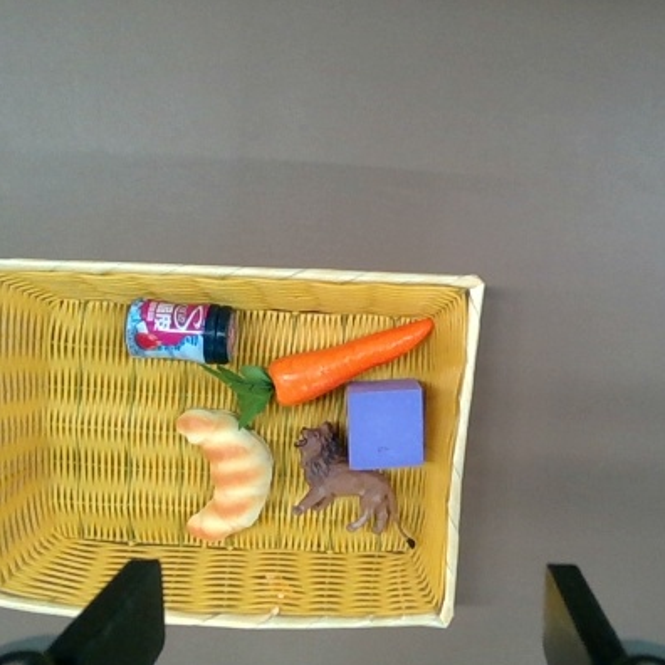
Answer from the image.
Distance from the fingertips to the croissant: 392 millimetres.
